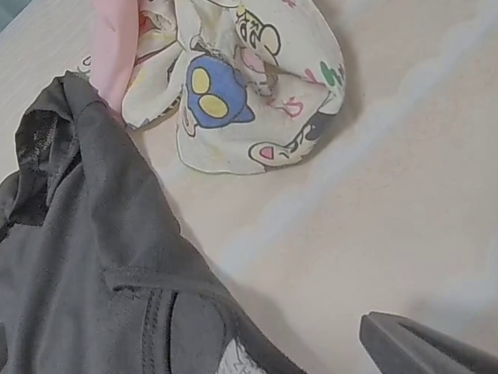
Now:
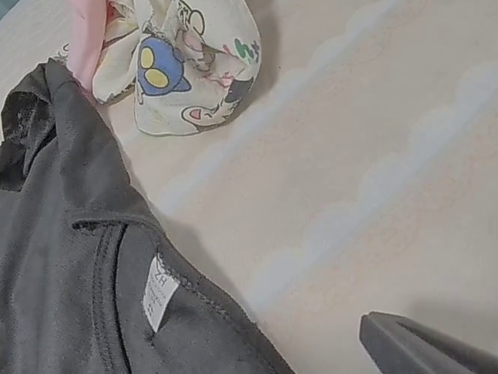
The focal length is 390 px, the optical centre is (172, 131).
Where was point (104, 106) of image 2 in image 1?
[137, 132]
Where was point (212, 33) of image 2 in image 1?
[290, 53]
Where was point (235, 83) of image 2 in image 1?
[318, 116]
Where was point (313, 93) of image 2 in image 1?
[411, 129]
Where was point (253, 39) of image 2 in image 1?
[337, 61]
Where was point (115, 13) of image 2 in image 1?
[148, 24]
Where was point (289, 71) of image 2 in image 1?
[377, 101]
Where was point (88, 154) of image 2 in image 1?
[124, 193]
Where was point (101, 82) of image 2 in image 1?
[133, 103]
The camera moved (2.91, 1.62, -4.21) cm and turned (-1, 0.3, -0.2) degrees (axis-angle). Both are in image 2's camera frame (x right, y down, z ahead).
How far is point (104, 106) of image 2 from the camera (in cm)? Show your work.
In image 1: (137, 132)
Lens distortion: small
Without the rotation = (137, 132) rotated by (1, -0.3, 0.2) degrees = (135, 125)
Disparity in x = 135 - 104 = 31 px
Pixels from centre = 135 - 172 = -37 px
Depth = (focal length · move right - pixels from centre · move ahead) / disparity = (390 · 2.91 - (-37) · (-4.21)) / 31 = (1134.9 - 155.77) / 31 = 979.13 / 31 = 31.6 cm
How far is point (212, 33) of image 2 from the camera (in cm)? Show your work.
In image 1: (290, 53)
Lens distortion: small
Without the rotation = (290, 53) rotated by (1, -0.3, 0.2) degrees = (288, 46)
Disparity in x = 288 - 212 = 76 px
Pixels from centre = 288 - 172 = 116 px
Depth = (focal length · move right - pixels from centre · move ahead) / disparity = (390 · 2.91 - 116 · (-4.21)) / 76 = (1134.9 - (-488.36)) / 76 = 1623.26 / 76 = 21.4 cm
